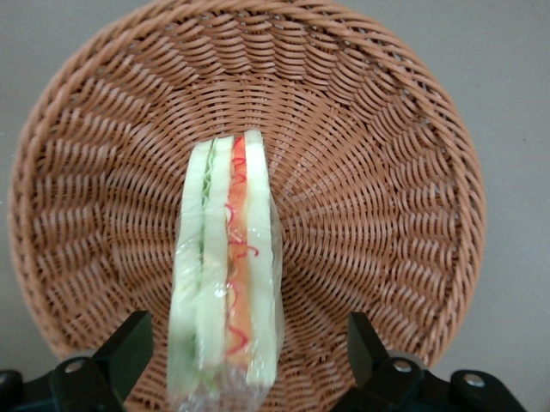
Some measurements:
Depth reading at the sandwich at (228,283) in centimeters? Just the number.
15.4
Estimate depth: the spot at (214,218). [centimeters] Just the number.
17.3
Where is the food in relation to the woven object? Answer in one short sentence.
The wrapped sandwich is lying in the round wicker basket.
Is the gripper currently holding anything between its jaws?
No, the jaws are open and empty.
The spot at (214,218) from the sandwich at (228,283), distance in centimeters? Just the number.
3.7
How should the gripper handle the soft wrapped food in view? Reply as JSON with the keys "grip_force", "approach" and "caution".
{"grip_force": "light", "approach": "close the jaws gently on its two long sides from above", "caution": "avoid squashing the bread or tearing the clear wrapper"}
